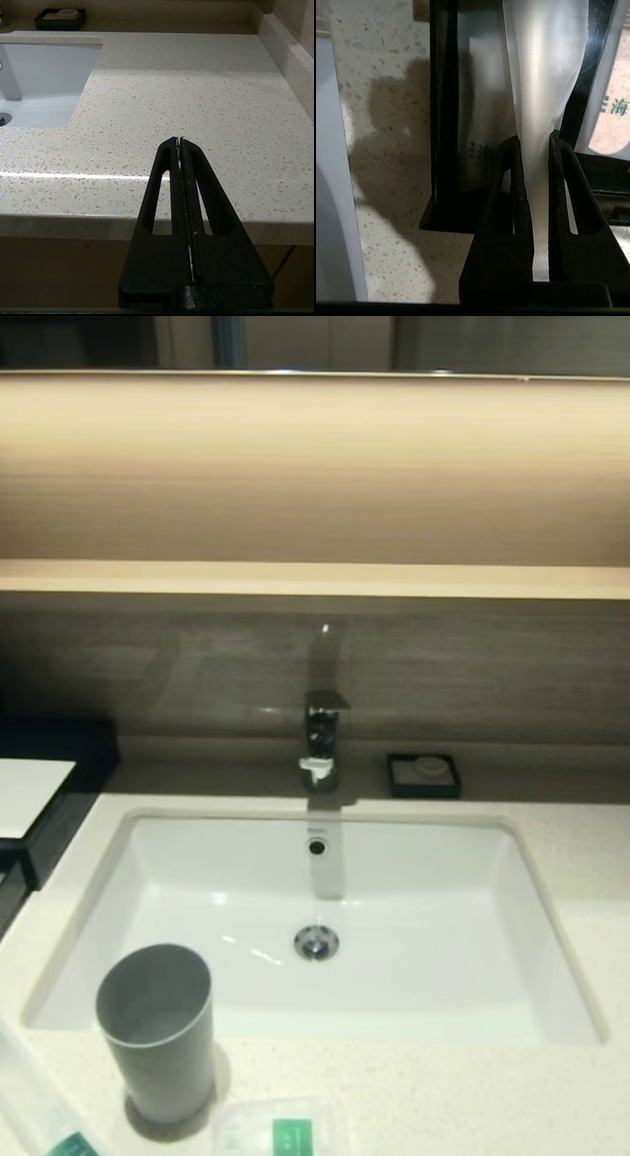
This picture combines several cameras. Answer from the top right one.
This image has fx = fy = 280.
<question>How far does the camera sit from pixel x=415, y=218 (millimetres)? Just the number.</question>
<answer>206</answer>
<question>In this picture, how far from the camera is the long white packet seen at x=543, y=78 (millimetres)? Just the number.</question>
<answer>122</answer>
<question>Give me the depth of pixel x=381, y=34. [millimetres] Just the number.</question>
<answer>159</answer>
<question>Pixel x=320, y=54 is how far from the camera (millimetres)? Just the number.</question>
<answer>399</answer>
<question>camera to pixel x=333, y=147 longer than camera to pixel x=410, y=18? (yes/no)</question>
<answer>Yes</answer>
<question>Camera-wise, pixel x=517, y=115 or pixel x=417, y=215, which is closer?</question>
<answer>pixel x=517, y=115</answer>
